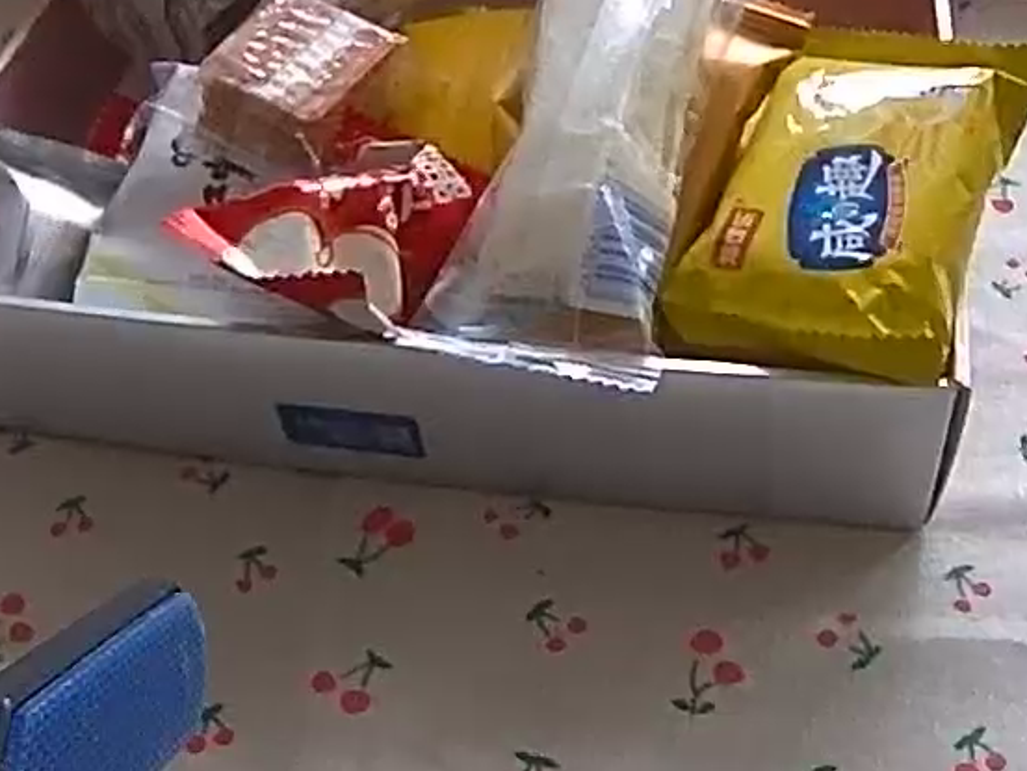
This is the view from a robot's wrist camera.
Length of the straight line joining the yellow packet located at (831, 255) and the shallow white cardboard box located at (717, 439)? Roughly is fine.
A string stretched from the yellow packet located at (831, 255) to the shallow white cardboard box located at (717, 439) would measure 4 centimetres.
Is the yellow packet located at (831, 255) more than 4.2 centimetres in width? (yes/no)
Yes
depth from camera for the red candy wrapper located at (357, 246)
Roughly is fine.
The red candy wrapper located at (357, 246) is at a depth of 27 centimetres.
